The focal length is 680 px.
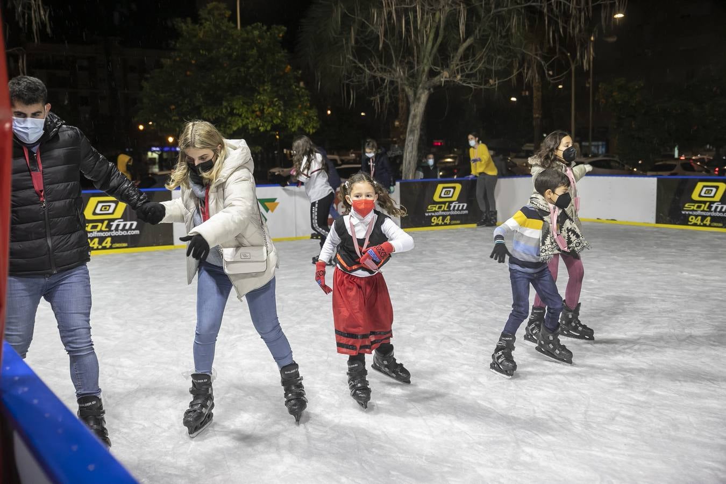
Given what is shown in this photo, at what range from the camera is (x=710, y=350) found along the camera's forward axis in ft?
15.2

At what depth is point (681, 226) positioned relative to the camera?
11117mm

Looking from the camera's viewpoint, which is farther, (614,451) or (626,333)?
(626,333)

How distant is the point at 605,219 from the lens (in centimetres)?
1205

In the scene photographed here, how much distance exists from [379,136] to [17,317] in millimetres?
49720

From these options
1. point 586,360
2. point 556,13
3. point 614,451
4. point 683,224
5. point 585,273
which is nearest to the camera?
point 614,451

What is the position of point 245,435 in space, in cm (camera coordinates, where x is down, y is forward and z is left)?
(94, 331, 57)

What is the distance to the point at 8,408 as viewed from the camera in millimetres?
900

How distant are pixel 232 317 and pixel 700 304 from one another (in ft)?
13.4

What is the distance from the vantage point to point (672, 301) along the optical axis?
20.0 ft

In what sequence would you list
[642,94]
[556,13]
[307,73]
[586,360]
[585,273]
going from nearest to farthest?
[586,360], [585,273], [556,13], [307,73], [642,94]

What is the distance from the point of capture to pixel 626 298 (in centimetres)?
627

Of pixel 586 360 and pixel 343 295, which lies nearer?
pixel 343 295

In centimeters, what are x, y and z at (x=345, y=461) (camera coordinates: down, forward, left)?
(96, 298, 8)

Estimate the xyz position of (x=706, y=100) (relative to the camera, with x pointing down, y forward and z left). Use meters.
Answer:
(-5.87, 28.39, -14.27)

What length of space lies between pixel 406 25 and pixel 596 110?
38.7 m

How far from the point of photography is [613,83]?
2986 cm

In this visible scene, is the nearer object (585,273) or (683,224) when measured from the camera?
(585,273)

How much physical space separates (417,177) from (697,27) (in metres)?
39.4

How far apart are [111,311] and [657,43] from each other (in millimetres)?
49394

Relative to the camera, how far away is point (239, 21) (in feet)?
77.2

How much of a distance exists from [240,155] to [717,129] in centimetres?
2950

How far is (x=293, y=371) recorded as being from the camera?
3.51 m
